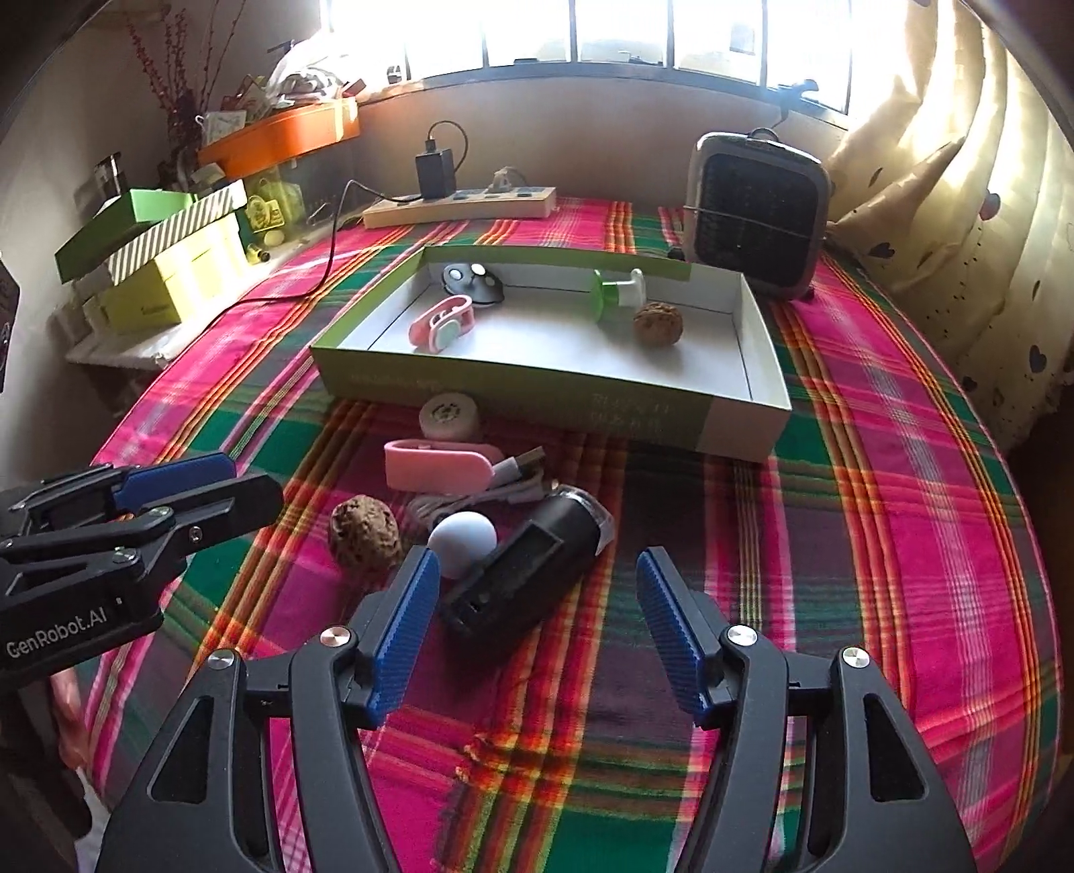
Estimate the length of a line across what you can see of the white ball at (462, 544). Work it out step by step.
Real size: about 1.8 cm
Endpoints: (442, 521), (477, 561)
Apparent size = sqrt((477 - 442)^2 + (561 - 521)^2) = 53 px
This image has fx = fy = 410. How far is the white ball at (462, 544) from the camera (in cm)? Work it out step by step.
Distance from the camera = focal length * real size / apparent size = 410 * 1.8 / 53 = 13.9 cm
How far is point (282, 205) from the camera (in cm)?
46.5
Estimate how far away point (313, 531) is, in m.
0.16
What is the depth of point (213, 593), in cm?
13.9
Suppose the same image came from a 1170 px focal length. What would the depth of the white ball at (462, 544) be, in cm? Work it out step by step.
Distance from the camera = focal length * real size / apparent size = 1170 * 1.8 / 53 = 39.7 cm
